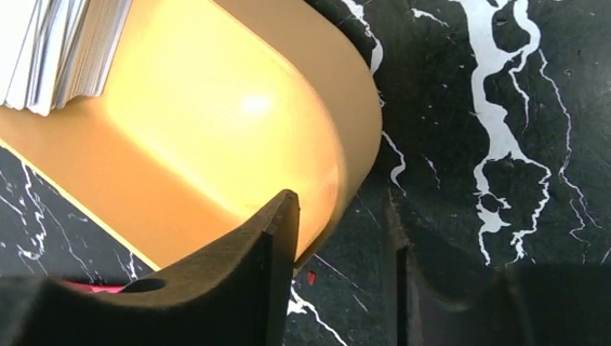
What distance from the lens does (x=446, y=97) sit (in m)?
0.143

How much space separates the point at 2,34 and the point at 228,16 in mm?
96

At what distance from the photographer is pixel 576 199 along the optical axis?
0.139 m

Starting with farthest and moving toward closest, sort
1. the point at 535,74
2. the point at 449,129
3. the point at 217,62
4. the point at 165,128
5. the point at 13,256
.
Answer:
the point at 13,256 > the point at 165,128 > the point at 217,62 > the point at 449,129 > the point at 535,74

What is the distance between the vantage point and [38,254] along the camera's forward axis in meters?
0.301

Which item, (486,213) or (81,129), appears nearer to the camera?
(486,213)

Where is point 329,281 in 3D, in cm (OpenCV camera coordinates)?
(1.1, 4.6, 20.5)

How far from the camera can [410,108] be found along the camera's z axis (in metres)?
0.150

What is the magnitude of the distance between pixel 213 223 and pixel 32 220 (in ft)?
0.490

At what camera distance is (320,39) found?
12.8 cm

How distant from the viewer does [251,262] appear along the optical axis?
9.0 centimetres

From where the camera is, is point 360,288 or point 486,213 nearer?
point 486,213

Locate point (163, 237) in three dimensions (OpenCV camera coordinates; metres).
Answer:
(-0.052, 0.024, 0.183)

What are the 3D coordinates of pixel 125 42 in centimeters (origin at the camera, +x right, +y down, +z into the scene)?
(-6.7, -4.9, 18.1)

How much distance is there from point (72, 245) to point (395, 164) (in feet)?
0.664

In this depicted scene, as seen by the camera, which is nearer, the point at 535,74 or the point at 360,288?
the point at 535,74

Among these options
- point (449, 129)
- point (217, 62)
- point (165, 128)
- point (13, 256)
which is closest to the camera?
point (449, 129)

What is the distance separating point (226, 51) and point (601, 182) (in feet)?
0.424

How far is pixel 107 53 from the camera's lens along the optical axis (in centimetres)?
18.3

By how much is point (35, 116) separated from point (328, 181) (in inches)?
4.49

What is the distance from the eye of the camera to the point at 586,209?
0.457 feet

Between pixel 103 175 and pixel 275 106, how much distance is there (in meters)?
0.073

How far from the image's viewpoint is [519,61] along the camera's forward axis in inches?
5.02
